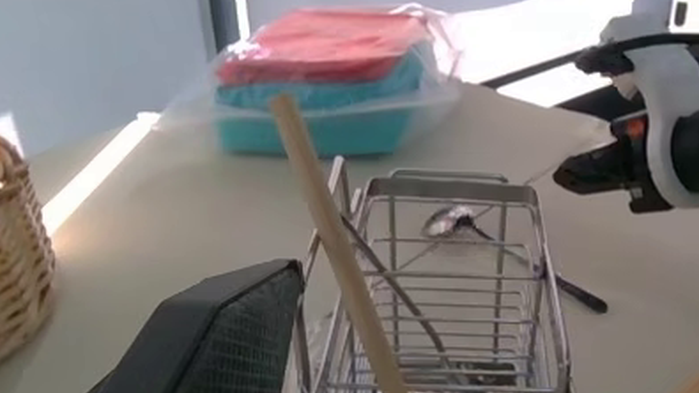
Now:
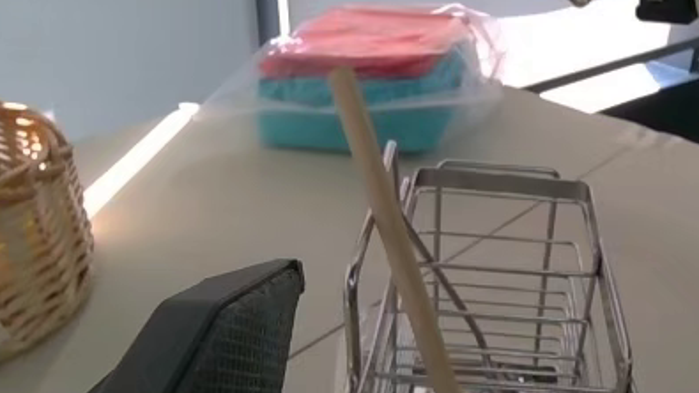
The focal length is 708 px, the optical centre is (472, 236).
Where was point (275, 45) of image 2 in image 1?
[232, 52]
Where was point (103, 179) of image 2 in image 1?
[61, 195]
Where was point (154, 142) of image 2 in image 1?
[114, 153]
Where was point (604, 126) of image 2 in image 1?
[562, 120]
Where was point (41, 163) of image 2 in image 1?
out of view
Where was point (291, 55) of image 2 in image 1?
[249, 62]
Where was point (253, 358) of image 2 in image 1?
on the gripper
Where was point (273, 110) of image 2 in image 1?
[232, 117]
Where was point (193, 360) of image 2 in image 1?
on the gripper
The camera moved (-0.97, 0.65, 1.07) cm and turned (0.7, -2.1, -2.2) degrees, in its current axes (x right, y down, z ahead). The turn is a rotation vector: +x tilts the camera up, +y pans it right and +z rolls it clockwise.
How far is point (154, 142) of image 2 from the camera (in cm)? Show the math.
In image 1: (114, 153)
Lens distortion: small
With the camera's turn undone = (114, 153) rotated by (-0.7, 2.1, 2.2) degrees = (150, 150)
Disparity in y = 150 − 142 = 8 px, too small to triangulate
Depth by eye ≈ 65.3 cm
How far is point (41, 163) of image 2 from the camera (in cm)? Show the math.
In image 1: out of view, so can't triangulate
Depth by eye ≈ 39.4 cm
